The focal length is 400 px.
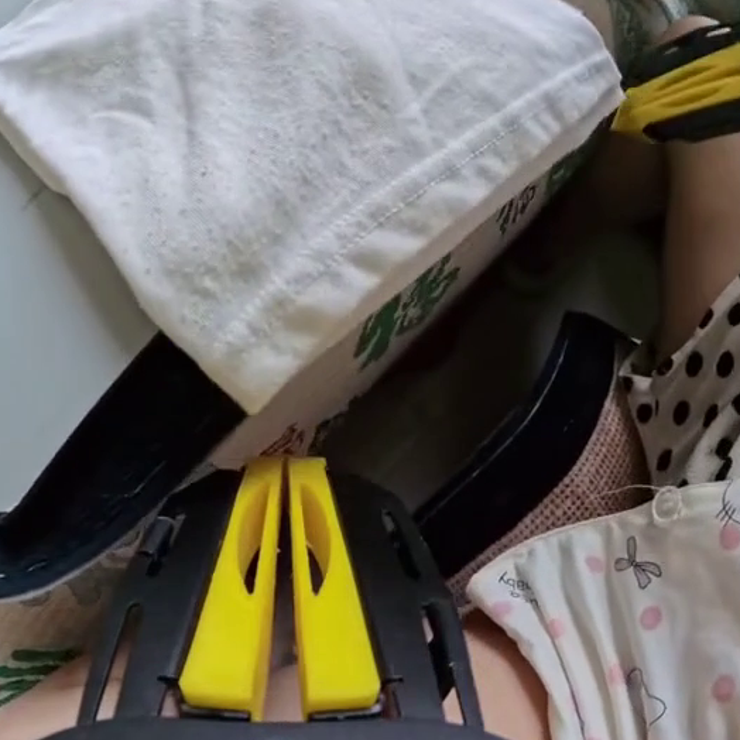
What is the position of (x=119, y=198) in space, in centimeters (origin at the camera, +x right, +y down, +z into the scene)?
(-9.6, -7.5, 13.5)

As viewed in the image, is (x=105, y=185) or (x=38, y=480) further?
(x=105, y=185)

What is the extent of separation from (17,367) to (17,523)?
70 millimetres

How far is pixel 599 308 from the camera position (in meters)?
0.678

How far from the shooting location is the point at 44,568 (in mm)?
118

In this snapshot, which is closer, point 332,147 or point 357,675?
point 357,675

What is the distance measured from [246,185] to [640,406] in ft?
1.282

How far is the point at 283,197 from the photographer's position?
13.5 cm

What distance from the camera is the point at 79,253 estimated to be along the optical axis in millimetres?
146

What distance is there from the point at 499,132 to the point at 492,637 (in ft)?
0.832

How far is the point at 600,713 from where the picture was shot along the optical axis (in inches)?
5.57

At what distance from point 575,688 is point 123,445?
0.251 meters

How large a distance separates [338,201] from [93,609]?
14.25 inches

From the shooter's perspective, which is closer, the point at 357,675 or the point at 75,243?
the point at 357,675

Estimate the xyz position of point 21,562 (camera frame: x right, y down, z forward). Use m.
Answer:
(-0.155, 0.081, 0.117)

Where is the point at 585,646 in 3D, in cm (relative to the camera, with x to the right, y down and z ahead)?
(12.8, 14.0, 16.9)

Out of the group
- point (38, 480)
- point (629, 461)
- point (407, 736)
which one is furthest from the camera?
point (629, 461)

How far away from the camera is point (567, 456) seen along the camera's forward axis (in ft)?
1.114

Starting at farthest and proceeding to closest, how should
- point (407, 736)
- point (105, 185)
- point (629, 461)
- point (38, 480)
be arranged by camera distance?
1. point (629, 461)
2. point (105, 185)
3. point (38, 480)
4. point (407, 736)

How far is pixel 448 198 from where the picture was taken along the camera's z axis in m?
0.150

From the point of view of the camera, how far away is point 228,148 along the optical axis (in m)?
0.136

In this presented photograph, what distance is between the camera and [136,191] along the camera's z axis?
0.134 metres

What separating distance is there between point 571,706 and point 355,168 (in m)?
0.263
